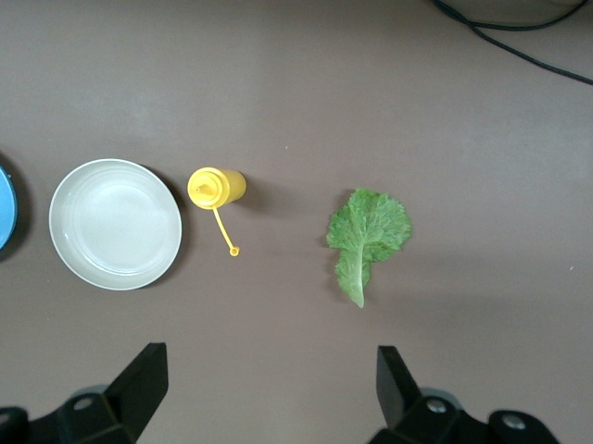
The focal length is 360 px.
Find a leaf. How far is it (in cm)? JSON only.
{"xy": [369, 228], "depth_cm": 53.1}
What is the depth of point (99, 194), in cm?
54.1
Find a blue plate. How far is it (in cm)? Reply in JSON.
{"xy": [6, 191], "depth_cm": 52.9}
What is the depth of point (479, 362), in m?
0.578
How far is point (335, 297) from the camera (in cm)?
56.7
